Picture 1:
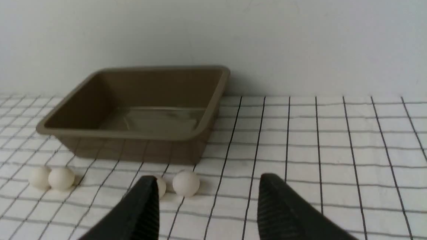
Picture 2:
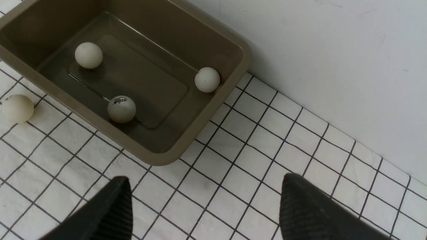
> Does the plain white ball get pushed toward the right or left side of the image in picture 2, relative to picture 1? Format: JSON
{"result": "left"}
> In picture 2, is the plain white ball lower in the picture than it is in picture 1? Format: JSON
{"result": "no"}
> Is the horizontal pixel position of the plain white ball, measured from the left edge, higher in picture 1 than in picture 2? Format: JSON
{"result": "yes"}
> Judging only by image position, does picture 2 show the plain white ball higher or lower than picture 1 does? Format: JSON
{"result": "higher"}
